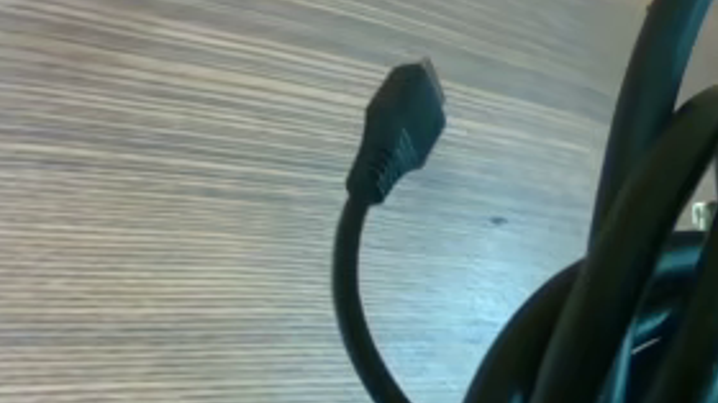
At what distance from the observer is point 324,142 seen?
302 millimetres

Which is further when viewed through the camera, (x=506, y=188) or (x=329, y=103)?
(x=506, y=188)

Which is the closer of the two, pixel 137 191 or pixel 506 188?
pixel 137 191

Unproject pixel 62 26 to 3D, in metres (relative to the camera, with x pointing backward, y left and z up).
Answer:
(-0.264, 0.082, 0.048)

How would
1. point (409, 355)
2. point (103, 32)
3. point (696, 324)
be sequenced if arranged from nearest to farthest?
1. point (696, 324)
2. point (103, 32)
3. point (409, 355)

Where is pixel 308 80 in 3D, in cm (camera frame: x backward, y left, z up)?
(-29.9, 1.6, 4.0)

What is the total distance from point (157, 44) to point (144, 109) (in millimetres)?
20

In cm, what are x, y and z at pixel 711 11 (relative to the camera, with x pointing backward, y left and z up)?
(-39.9, -17.3, 9.4)

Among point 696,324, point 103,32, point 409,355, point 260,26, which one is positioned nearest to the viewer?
point 696,324

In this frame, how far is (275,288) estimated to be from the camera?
0.294 meters

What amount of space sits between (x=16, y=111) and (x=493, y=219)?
0.172 metres

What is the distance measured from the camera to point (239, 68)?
11.32 inches

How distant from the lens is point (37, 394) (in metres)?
0.259

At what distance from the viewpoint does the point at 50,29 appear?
0.262 meters

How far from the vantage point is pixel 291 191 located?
0.296 metres

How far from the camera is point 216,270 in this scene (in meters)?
0.285

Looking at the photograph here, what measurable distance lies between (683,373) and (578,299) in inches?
0.54

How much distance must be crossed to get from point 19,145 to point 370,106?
0.111 meters

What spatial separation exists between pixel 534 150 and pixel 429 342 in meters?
0.092

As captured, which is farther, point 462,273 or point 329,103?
point 462,273

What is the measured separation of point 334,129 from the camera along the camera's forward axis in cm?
30.4

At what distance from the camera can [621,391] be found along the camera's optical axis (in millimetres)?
83

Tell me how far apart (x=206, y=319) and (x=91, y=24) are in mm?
95
